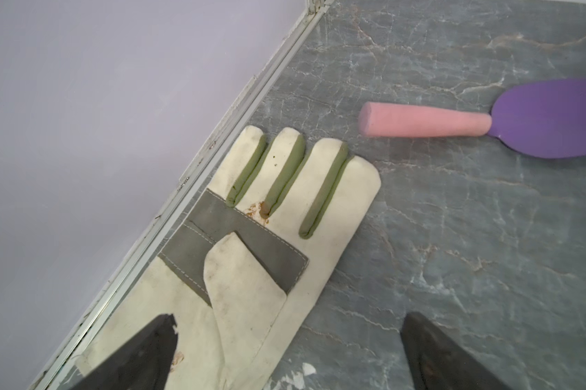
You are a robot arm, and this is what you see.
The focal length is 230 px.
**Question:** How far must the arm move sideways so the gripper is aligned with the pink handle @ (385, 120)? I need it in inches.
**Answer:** 3.2 inches right to line up with the pink handle @ (385, 120).

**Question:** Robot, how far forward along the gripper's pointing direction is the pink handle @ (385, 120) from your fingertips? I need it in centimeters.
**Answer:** The pink handle @ (385, 120) is 13.1 centimeters ahead.

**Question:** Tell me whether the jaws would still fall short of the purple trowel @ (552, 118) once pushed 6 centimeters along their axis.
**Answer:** yes

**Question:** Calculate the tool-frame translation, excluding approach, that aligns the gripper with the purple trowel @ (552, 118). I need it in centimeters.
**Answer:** To center the purple trowel @ (552, 118) on the tool axis, the gripper moves 21.3 centimeters right and 5.6 centimeters up.

